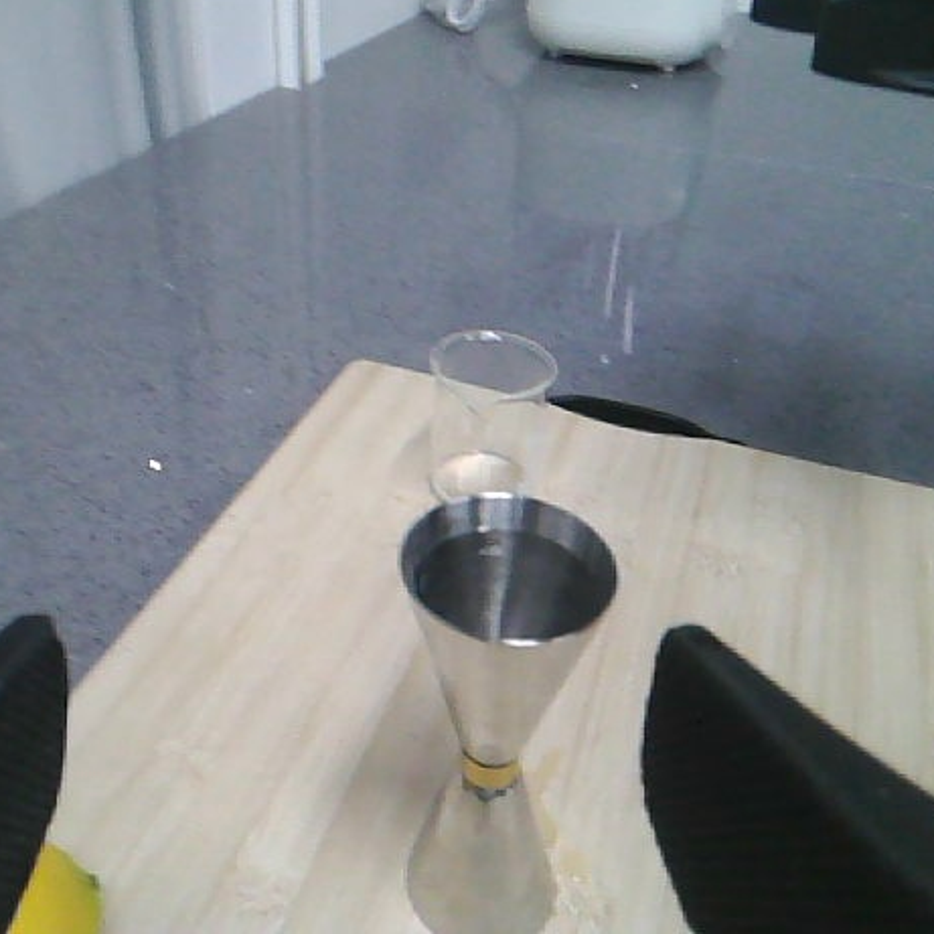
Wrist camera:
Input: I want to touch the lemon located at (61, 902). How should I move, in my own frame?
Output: 7.0 cm to the left, 12.0 cm down and 8.4 cm forward.
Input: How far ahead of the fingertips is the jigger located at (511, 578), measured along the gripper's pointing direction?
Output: 10.1 cm.
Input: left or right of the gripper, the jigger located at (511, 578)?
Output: Right.
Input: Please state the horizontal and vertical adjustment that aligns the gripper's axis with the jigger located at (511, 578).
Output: 3.5 cm to the right and 4.4 cm down.
